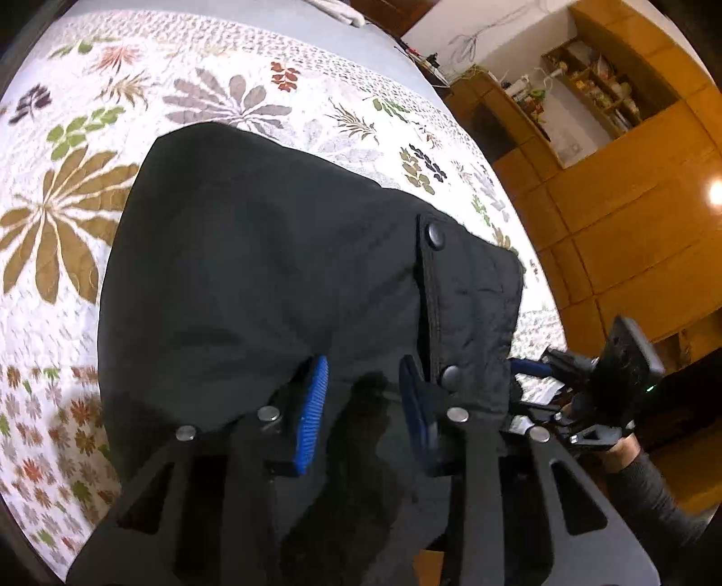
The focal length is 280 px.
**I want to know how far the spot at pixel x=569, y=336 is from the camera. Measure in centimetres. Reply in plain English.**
Depth: 126.5 cm.

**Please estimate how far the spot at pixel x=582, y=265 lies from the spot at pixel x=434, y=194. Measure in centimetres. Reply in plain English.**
The distance is about 140.2 cm.

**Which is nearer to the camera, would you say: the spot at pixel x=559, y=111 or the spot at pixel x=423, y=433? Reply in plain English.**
The spot at pixel x=423, y=433 is nearer the lens.

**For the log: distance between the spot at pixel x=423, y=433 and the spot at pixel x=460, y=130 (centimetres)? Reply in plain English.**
That's roughly 89.0 cm.

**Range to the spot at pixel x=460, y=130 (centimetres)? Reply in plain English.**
I'd say 70.8 cm.

